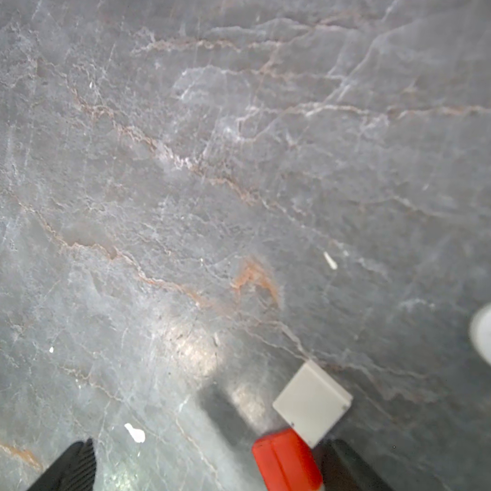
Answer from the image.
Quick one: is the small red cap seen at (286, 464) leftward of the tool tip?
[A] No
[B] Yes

[A] No

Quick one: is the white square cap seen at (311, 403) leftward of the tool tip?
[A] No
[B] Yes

[A] No

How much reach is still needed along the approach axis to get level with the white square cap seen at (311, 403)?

9 mm.

